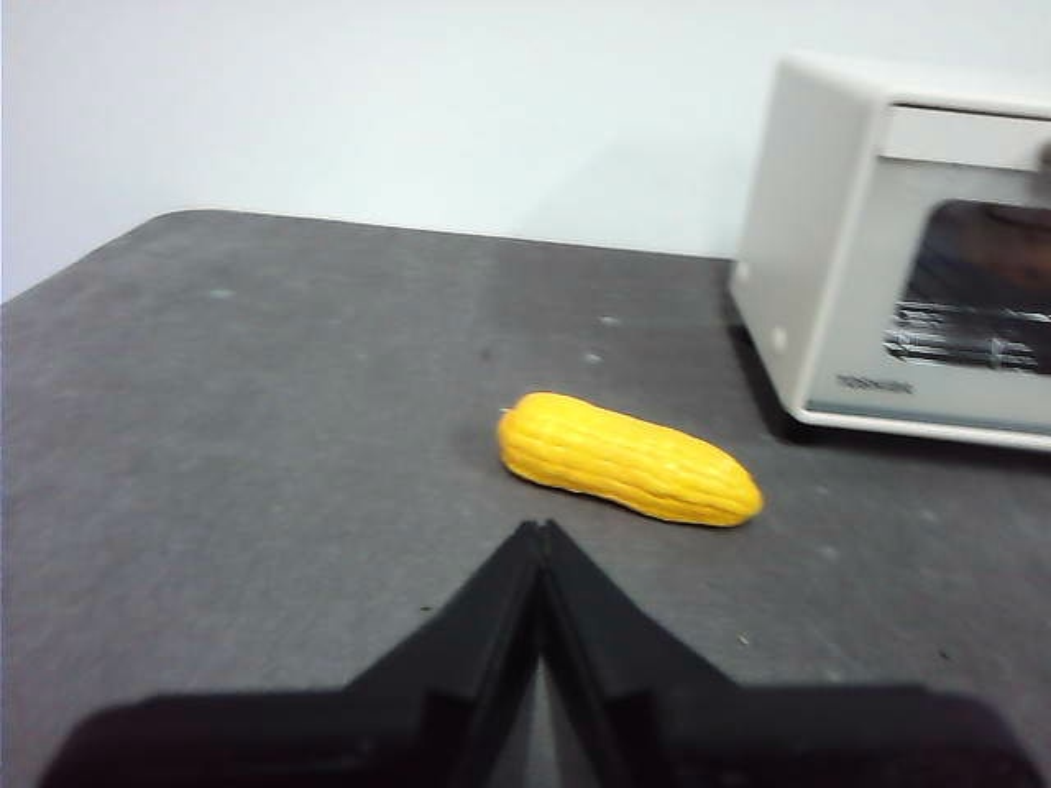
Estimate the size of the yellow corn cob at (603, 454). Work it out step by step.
Actual size ≈ 13.5 cm
Endpoints: (500, 424), (760, 500)
Apparent size = sqrt((760 - 500)^2 + (500 - 424)^2) = 271 px
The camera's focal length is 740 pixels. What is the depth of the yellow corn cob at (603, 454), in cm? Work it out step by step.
Distance = focal length * actual size / apparent size = 740 * 13.5 / 271 = 36.9 cm
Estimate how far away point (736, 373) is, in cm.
53.3
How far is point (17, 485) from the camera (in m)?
0.36
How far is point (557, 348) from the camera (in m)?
0.55
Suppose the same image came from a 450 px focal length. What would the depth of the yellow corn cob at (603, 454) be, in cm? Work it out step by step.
Distance = focal length * actual size / apparent size = 450 * 13.5 / 271 = 22.4 cm
